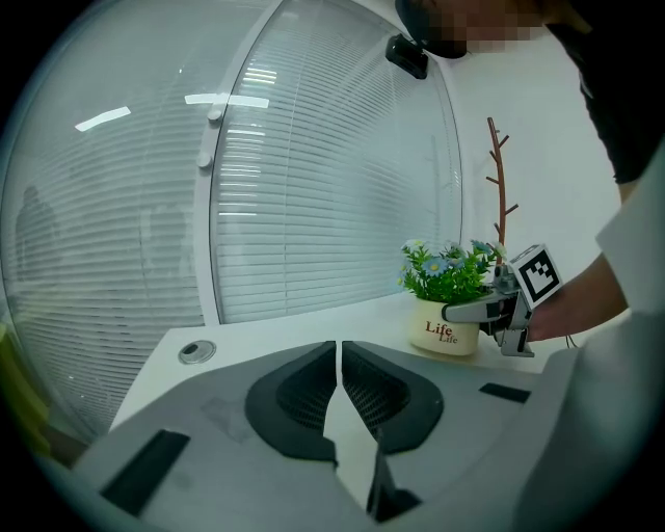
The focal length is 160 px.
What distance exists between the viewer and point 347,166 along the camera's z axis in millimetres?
358

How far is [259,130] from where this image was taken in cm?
24.9

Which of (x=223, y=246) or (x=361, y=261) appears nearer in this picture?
(x=223, y=246)

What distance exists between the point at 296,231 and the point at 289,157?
164 mm

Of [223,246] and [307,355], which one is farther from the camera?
[223,246]

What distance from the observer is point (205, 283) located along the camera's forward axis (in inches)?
10.41

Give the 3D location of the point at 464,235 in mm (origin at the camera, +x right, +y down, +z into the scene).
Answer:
(741, -169, 729)

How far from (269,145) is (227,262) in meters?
0.26

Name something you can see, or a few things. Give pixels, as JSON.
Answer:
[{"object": "bare branch-shaped stand", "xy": [500, 176]}, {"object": "pot", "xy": [446, 334]}]

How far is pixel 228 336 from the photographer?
0.29 m

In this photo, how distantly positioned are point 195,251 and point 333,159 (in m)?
0.36

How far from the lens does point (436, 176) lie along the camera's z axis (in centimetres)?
54.4

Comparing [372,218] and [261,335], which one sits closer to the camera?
[261,335]

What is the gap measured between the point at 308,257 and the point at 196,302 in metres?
0.26

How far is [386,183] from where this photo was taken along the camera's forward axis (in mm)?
423

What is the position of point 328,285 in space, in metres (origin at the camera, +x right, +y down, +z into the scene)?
(-0.013, 0.052, 0.402)

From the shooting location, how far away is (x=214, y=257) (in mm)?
267

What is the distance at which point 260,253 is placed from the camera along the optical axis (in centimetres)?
30.9
